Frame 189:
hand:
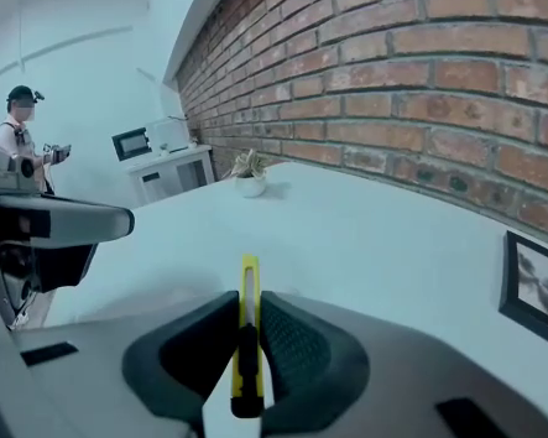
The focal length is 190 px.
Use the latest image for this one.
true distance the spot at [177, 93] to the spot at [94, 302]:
202.7 cm
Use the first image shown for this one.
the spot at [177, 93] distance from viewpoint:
146.6 cm
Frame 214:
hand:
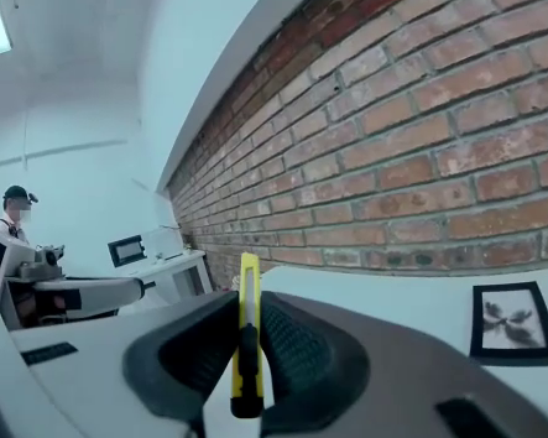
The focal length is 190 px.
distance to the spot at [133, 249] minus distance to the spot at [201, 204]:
21.7 cm
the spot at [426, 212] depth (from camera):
30.7 cm
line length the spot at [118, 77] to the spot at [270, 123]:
269.9 cm
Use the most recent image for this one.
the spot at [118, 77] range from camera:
151.8 cm
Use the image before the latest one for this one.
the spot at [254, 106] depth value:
62.7 cm
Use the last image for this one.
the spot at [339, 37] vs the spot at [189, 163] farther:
The spot at [189, 163]
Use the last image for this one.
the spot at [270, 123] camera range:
53.6 cm
